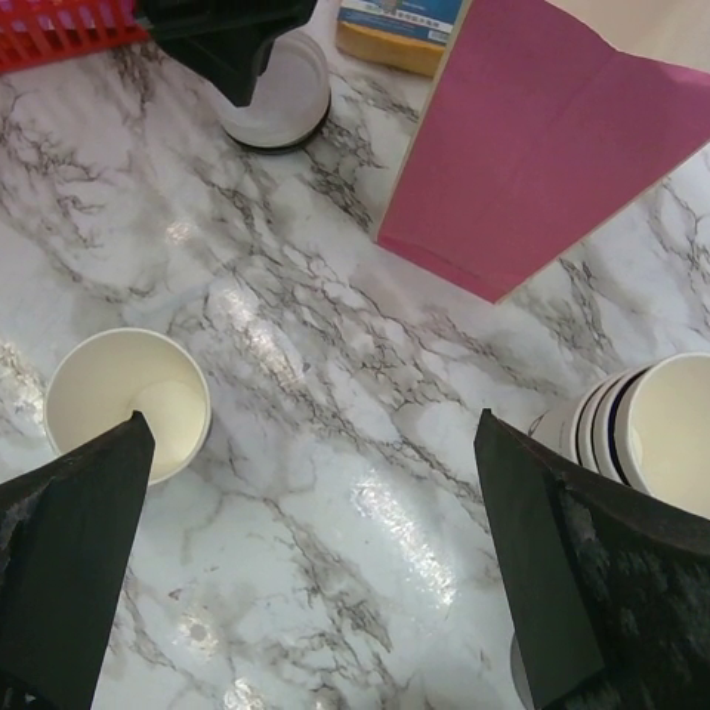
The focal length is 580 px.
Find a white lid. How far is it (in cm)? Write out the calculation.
Pixel: (287, 110)
Opposite edges: (226, 131), (326, 64)
Size in pixels = sqrt((326 - 226)^2 + (131 - 64)^2) = 120 px
Real size: about 9.2 cm
Distance = focal length * real size / size in pixels = 580 * 9.2 / 120 = 44.5 cm
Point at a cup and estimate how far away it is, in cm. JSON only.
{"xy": [126, 370], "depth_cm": 37.3}
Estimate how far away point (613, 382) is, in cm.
31.9
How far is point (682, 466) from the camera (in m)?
0.303
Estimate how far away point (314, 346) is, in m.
0.439
